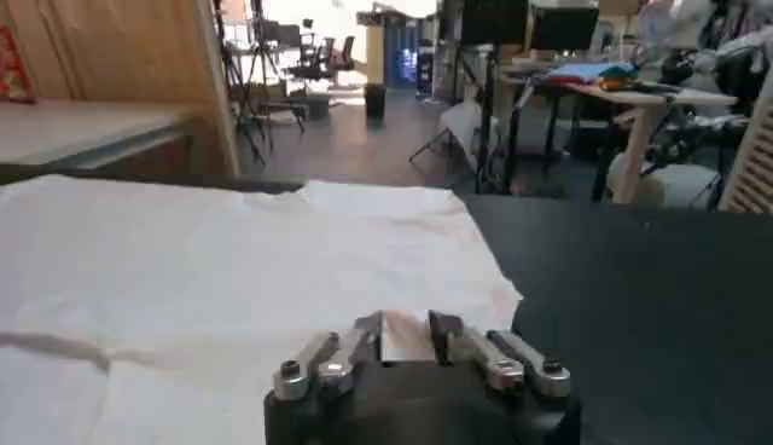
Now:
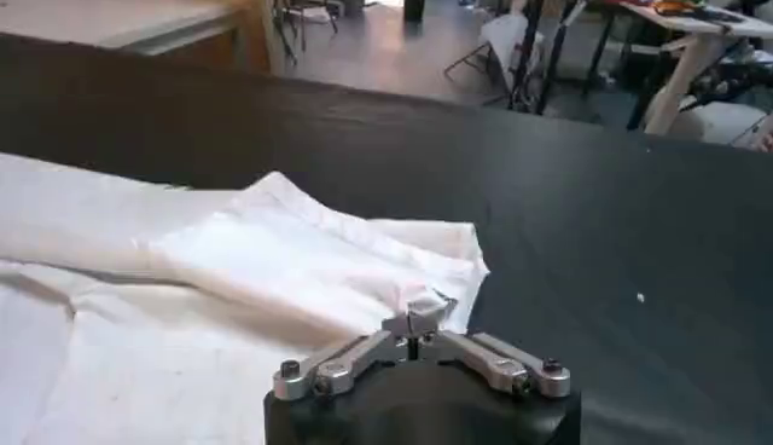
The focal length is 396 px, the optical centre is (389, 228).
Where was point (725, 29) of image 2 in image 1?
[668, 99]
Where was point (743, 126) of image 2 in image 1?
[700, 185]
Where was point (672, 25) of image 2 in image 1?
[619, 99]
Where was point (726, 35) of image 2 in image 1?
[670, 104]
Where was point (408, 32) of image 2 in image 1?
[371, 126]
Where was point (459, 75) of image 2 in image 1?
[424, 161]
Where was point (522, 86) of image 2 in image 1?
[486, 166]
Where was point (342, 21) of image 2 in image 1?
[308, 121]
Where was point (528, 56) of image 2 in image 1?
[487, 138]
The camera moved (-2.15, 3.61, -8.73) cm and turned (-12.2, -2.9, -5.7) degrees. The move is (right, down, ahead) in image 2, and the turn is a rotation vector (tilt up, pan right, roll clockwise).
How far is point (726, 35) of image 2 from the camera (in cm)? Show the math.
In image 1: (670, 104)
Lens distortion: small
Without the rotation = (670, 104) rotated by (12.2, 2.9, 5.7) degrees = (746, 31)
Shift in x = 746 - 726 = 20 px
Pixels from centre = 746 - 389 = 357 px
Depth = (focal length · move right - pixels from centre · move ahead) / shift = (396 · (-2.15) - 357 · (-8.73)) / 20 = (-851.4 - (-3116.61)) / 20 = 2265.21 / 20 = 113.3 cm
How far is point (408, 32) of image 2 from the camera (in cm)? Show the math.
In image 1: (371, 126)
Lens distortion: small
Without the rotation = (371, 126) rotated by (12.2, 2.9, 5.7) degrees = (406, 29)
Shift in y = 29 - 32 = -3 px, too small to triangulate
Estimated depth ≈ 435.1 cm
